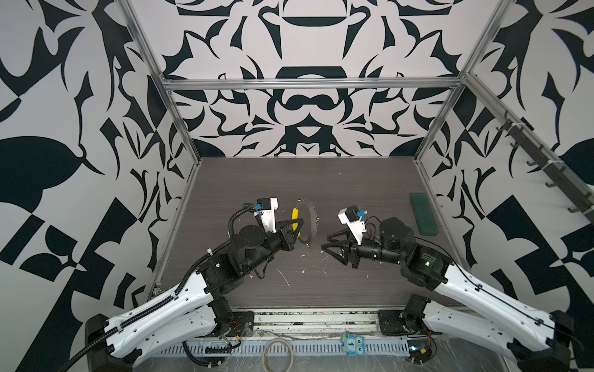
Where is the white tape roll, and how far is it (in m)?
(277, 339), 0.724 m
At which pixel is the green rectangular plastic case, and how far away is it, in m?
(422, 206), 1.034 m
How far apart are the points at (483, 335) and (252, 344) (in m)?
0.609
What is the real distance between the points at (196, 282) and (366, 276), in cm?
60.2
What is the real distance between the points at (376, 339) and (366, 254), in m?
0.352
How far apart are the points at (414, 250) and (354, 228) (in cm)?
14.2
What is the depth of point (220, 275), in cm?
50.6
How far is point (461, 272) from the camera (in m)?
0.491
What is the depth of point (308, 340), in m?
0.728
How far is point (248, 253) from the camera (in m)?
0.500
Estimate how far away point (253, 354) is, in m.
0.705
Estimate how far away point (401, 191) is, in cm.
112.3
